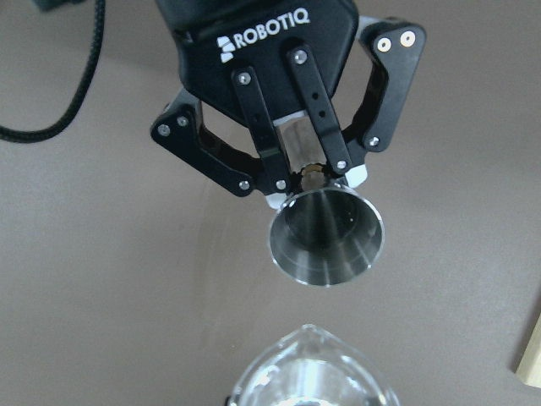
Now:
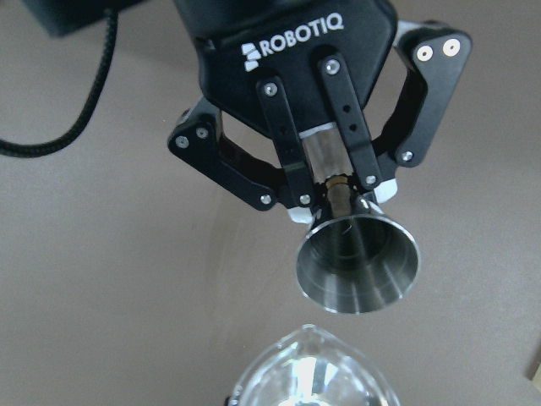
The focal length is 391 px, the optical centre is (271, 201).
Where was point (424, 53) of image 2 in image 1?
[383, 44]
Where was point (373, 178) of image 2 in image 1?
[343, 163]
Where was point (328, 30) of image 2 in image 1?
[295, 24]
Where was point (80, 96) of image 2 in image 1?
[70, 102]
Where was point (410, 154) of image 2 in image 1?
[376, 139]
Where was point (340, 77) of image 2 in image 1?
[308, 66]
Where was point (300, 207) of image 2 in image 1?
[277, 193]
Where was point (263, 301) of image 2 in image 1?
[251, 300]
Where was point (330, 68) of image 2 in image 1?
[298, 58]
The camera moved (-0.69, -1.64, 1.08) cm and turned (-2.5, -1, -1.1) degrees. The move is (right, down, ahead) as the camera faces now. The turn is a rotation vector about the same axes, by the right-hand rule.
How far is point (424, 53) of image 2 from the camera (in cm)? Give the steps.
Match in image 1: (383, 44)
Lens distortion: small
With the camera's turn undone = (383, 44) rotated by (2.5, 1, 1.1) degrees = (396, 25)
Parallax in x = 396 - 424 = -28 px
Pixels from centre = 396 - 271 = 125 px
Depth = (focal length · move right - pixels from centre · move ahead) / parallax = (391 · (-0.69) - 125 · 1.08) / (-28) = (-269.79 - 135) / (-28) = -404.79 / (-28) = 14.5 cm
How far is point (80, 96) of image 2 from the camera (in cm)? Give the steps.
Match in image 1: (70, 102)
Lens distortion: small
With the camera's turn undone = (70, 102) rotated by (2.5, 1, 1.1) degrees = (78, 81)
Parallax in y = 81 - 96 = -15 px
Pixels from centre = 81 - 201 = -120 px
Depth = (focal length · move down - pixels from centre · move ahead) / parallax = (391 · (-1.64) - (-120) · 1.08) / (-15) = (-641.24 - (-129.6)) / (-15) = -511.64 / (-15) = 34.1 cm
